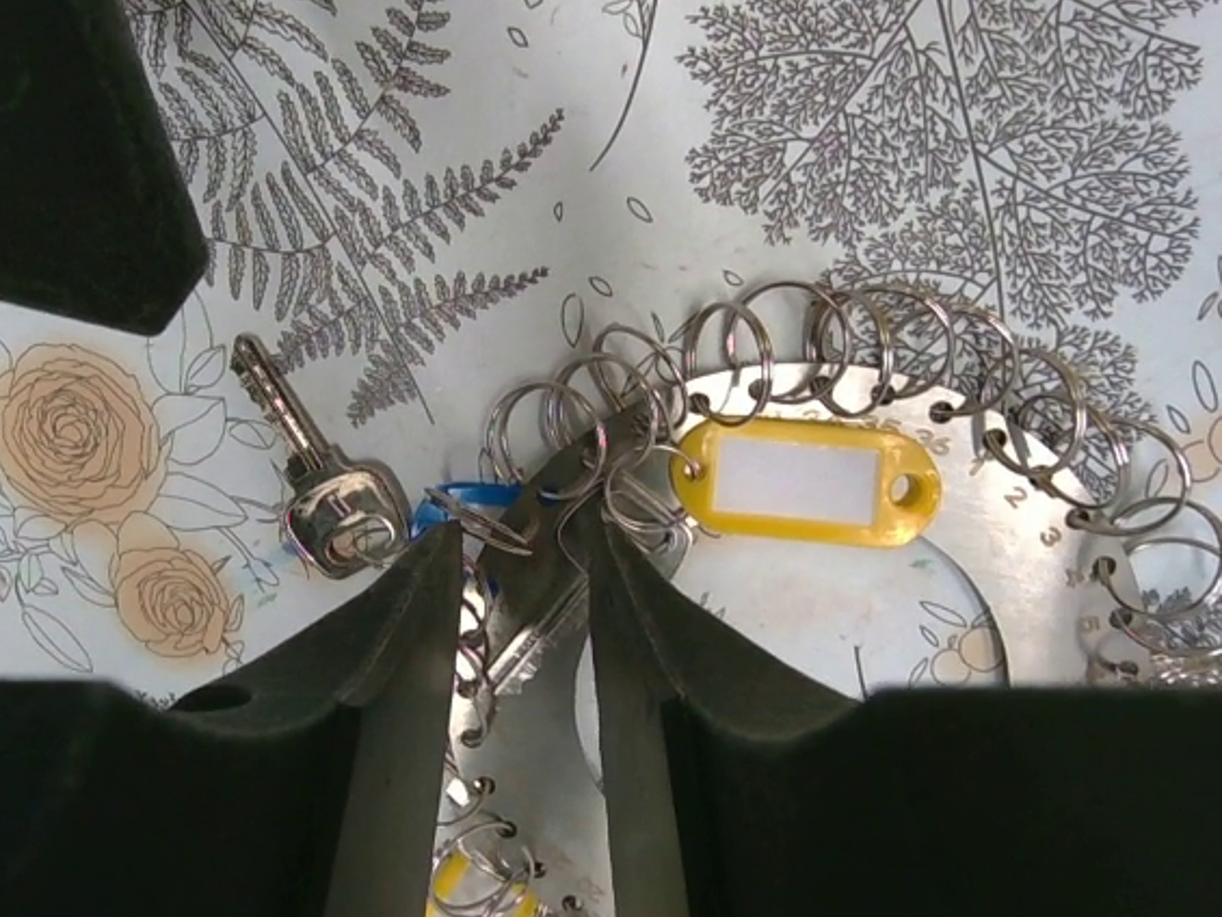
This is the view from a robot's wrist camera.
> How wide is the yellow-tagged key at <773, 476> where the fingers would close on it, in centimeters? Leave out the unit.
2.2
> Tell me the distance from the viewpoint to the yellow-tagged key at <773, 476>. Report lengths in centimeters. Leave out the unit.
16.0
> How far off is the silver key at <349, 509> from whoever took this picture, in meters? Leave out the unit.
0.175
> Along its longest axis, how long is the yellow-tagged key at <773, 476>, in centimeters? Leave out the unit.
5.0
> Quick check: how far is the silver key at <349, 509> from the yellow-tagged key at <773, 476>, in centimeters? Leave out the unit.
8.5
